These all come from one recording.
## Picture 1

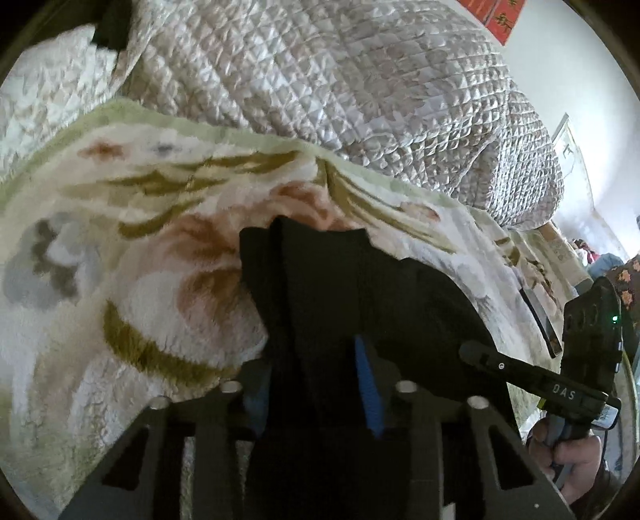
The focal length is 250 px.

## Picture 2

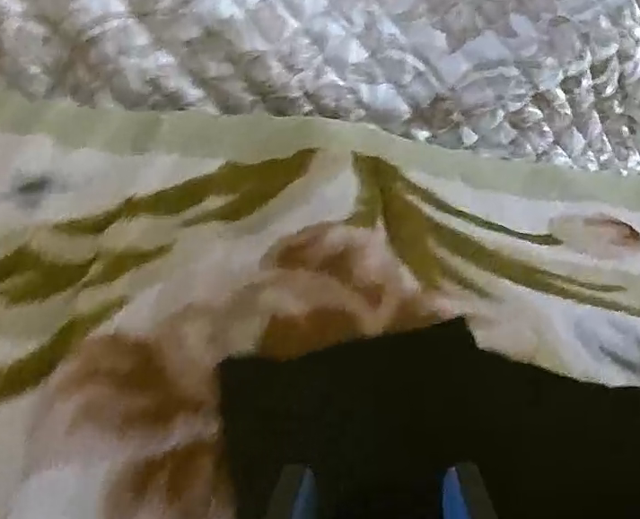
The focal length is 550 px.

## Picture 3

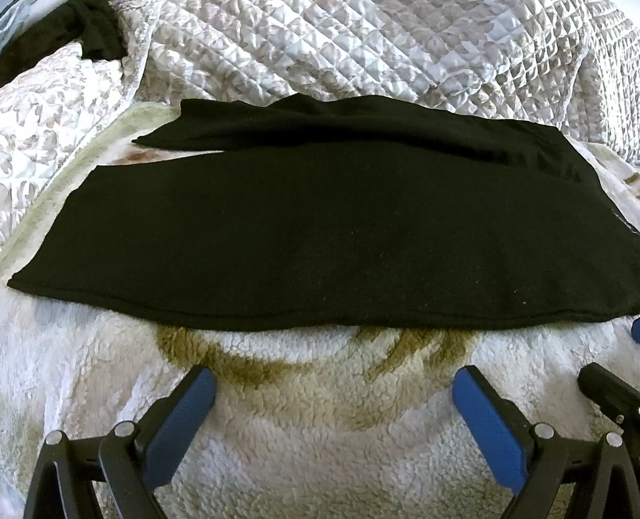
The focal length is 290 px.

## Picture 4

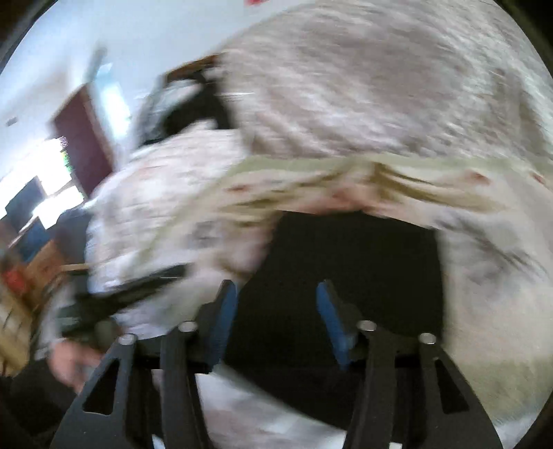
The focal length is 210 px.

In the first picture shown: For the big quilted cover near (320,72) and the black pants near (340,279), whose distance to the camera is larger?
the big quilted cover
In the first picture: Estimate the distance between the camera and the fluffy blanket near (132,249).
roughly 140mm
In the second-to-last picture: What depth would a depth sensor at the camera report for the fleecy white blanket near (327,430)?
roughly 93mm
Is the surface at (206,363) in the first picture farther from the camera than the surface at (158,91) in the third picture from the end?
no
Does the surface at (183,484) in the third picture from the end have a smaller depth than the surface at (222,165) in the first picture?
yes
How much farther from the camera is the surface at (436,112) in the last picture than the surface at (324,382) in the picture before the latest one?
205mm
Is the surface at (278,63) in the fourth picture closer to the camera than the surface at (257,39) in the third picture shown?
no
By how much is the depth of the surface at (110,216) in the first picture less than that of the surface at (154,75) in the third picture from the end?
289mm
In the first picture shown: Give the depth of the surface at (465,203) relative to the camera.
roughly 598mm
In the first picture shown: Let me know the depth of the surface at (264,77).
roughly 313mm
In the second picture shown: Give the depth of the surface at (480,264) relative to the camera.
roughly 330mm
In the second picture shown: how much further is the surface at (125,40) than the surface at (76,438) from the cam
roughly 227mm
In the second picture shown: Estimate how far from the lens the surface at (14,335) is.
roughly 214mm
